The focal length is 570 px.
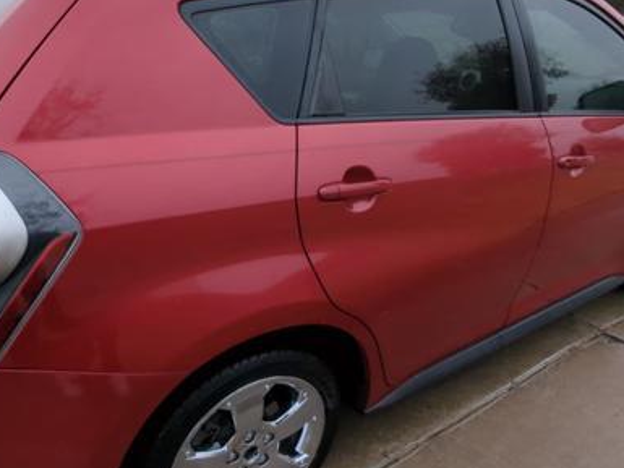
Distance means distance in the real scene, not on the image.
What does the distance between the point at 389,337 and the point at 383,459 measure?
563 mm

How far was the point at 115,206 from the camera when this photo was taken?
3.79 ft

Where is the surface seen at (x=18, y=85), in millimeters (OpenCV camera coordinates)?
(-621, -316, 1159)

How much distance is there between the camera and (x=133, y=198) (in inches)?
46.6

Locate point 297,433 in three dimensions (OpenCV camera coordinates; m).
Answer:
(-0.05, 0.62, 1.77)

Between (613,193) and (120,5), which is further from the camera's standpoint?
(613,193)

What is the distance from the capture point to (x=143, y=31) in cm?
128

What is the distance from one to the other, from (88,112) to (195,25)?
354 millimetres

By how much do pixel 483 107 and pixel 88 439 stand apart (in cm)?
157

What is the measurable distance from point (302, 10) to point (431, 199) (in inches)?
25.7

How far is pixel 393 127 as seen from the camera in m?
1.65

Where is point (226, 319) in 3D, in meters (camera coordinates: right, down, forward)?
(-0.21, 0.20, 1.33)

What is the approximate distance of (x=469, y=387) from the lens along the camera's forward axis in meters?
2.50

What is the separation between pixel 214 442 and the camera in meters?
1.57

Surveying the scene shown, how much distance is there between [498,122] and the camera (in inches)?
77.4

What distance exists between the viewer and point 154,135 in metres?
1.25

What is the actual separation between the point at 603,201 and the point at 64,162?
6.98 ft

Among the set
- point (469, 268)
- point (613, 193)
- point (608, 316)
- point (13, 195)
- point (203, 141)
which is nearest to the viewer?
point (13, 195)

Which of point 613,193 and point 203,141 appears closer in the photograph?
point 203,141

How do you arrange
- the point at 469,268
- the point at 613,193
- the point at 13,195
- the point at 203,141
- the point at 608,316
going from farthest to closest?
1. the point at 608,316
2. the point at 613,193
3. the point at 469,268
4. the point at 203,141
5. the point at 13,195

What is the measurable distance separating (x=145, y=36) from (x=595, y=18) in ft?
6.61

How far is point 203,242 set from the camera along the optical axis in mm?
1283

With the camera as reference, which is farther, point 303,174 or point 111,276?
point 303,174
